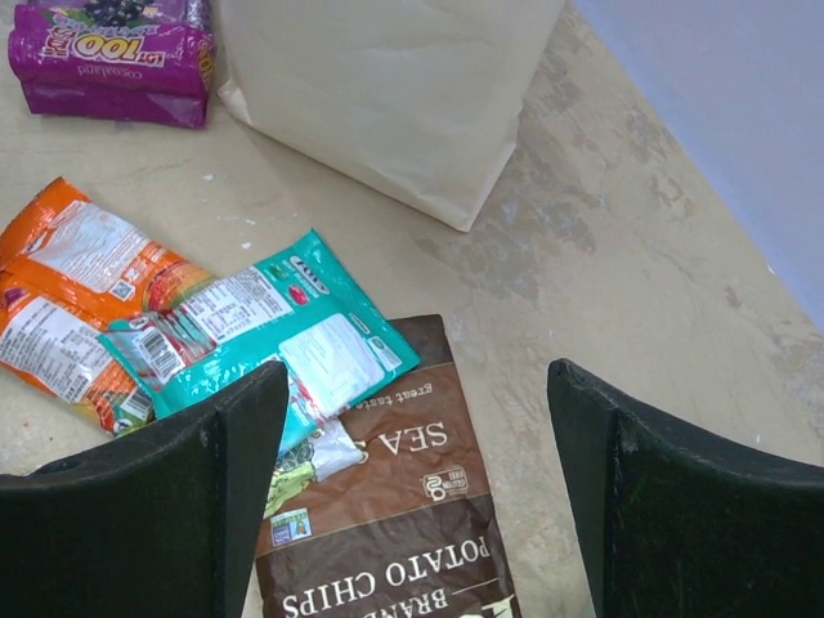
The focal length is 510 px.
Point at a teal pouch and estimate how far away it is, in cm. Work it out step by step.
Location: (292, 309)
Edges: (156, 415), (356, 283)
Span in the image = √((356 − 156)² + (415 − 283)²) = 240 px
Actual span ≈ 16.8 cm
Depth = focal length × actual span ÷ span in the image = 510 × 16.8 ÷ 240 = 35.7 cm
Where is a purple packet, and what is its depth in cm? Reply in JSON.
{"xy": [95, 58], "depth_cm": 37.6}
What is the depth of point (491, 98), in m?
0.347
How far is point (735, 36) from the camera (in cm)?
48.6
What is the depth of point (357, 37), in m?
0.343
